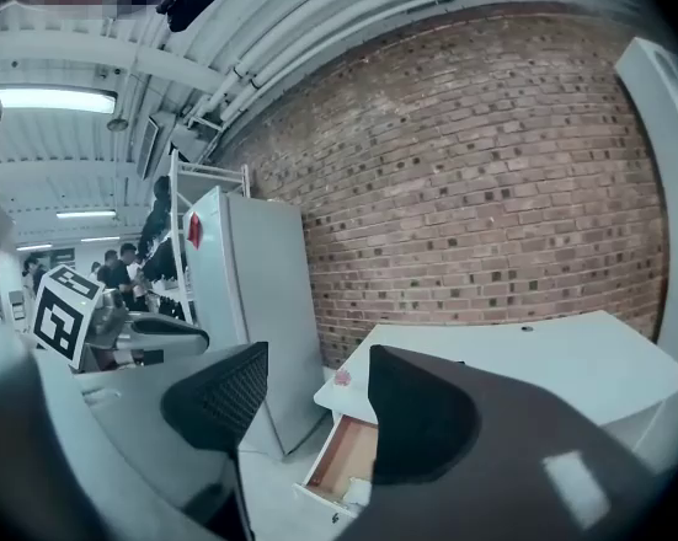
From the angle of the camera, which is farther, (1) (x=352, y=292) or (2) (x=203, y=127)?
(2) (x=203, y=127)

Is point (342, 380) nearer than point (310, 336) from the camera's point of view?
Yes

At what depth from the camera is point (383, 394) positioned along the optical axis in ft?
0.269

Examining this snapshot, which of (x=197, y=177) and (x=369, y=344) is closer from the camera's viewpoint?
(x=369, y=344)

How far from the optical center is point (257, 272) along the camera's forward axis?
790mm

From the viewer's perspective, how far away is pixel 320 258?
114.4cm

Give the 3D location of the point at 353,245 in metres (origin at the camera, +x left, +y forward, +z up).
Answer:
(-0.082, 1.017, 0.139)

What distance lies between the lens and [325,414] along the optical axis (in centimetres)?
118.6

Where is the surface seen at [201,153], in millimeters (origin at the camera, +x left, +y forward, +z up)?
(1517, 1504, 1299)

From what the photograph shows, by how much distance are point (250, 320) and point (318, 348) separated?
0.575 meters

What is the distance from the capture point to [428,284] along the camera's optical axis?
2.798ft

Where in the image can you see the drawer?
(340, 455)

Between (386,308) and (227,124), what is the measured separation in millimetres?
1934

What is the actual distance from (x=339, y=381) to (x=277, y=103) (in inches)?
72.24

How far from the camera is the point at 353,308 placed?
42.45 inches

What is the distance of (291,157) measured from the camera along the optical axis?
1.128 meters

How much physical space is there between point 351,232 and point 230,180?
106.6 centimetres

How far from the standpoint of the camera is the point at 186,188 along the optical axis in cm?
106.4
